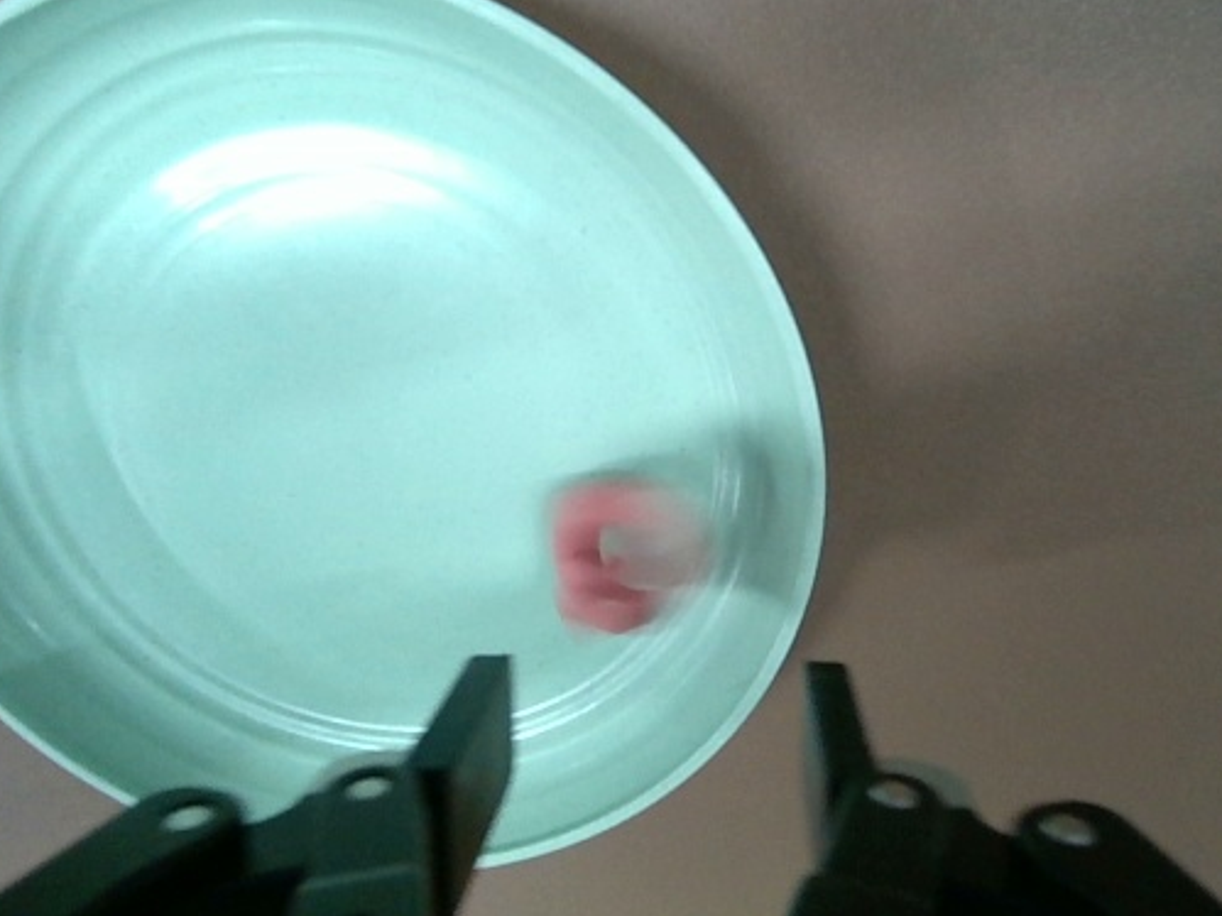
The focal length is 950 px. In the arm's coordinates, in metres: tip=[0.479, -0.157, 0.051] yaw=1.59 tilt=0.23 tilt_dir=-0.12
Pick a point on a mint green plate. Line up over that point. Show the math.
Mint green plate: at (312, 265)
Spot straight below the gripper: (676, 584)
Offset right in the image ≈ -0.075 m
Offset up in the image ≈ 0.073 m
Image right, in the arm's axes = (cos(yaw), sin(yaw)) = (cos(1.59), sin(1.59)) = (-0.019, 1.000)
Image up, in the arm's axes = (-sin(yaw), cos(yaw)) = (-1.000, -0.019)
Move = offset right × image right + offset up × image up = -0.075 × (-0.019, 1.000) + 0.073 × (-1.000, -0.019) = (-0.072, -0.076) m
New position = tip + move = (0.479, -0.157) + (-0.072, -0.076) = (0.407, -0.233) m
Distance to move = √((-0.072)² + (-0.076)²) = 0.105 m
Lined up already (within 0.02 m)? 0.105 ≥ 0.02, so no
